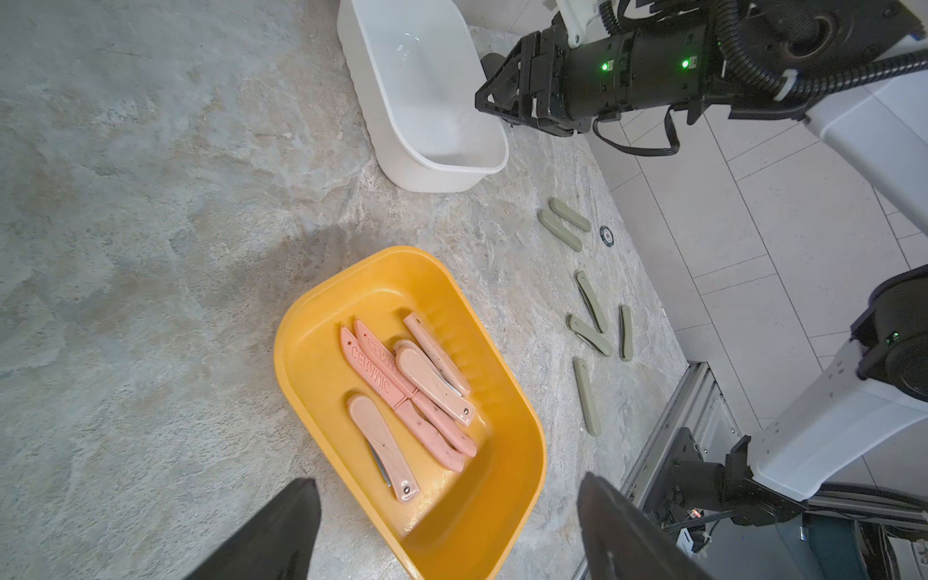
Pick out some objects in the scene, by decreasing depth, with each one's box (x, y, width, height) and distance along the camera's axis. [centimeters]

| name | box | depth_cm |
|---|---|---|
| white plastic bin | [337, 0, 171, 193] | 43.6 |
| pink plastic knife | [404, 312, 67, 84] | 31.6 |
| pink plastic knife | [396, 348, 79, 78] | 29.2 |
| pink folding knife | [340, 327, 124, 145] | 29.0 |
| pink folding knife | [354, 319, 123, 138] | 28.9 |
| yellow plastic tray | [274, 246, 273, 333] | 28.7 |
| pink plastic knife | [348, 394, 72, 109] | 26.8 |

